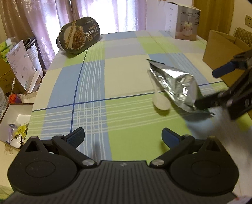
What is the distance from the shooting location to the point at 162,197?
3.6 centimetres

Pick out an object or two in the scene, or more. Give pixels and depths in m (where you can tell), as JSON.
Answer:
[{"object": "checked tablecloth", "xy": [100, 81], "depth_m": 0.288}, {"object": "white plastic spoon", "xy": [160, 102], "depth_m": 0.241}, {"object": "silver foil pouch", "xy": [175, 85], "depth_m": 0.232}, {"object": "brown cardboard box", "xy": [221, 49]}, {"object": "dark oval noodle bowl", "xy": [79, 35], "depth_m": 0.366}, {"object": "white appliance carton", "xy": [183, 26], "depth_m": 0.423}]

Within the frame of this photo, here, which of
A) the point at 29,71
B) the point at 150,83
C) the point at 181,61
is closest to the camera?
the point at 150,83

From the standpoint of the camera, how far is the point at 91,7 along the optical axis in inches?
36.95

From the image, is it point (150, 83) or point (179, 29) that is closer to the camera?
point (150, 83)

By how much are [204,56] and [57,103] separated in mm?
489

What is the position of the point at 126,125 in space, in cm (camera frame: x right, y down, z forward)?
(0.1, 4.2, 21.0)

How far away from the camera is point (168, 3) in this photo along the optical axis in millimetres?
405

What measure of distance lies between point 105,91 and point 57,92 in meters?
0.130

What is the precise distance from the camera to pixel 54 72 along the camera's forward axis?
327 mm

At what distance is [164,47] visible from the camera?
1.352 feet

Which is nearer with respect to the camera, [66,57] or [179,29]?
[66,57]

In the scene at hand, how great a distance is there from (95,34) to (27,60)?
0.910 m

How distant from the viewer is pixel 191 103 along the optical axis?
18.9 cm

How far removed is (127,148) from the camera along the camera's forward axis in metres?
0.182

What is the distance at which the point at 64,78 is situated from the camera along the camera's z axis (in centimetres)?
30.5

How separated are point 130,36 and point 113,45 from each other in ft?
0.419

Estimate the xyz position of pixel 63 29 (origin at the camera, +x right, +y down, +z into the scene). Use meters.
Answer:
(-0.212, -0.246, 0.306)
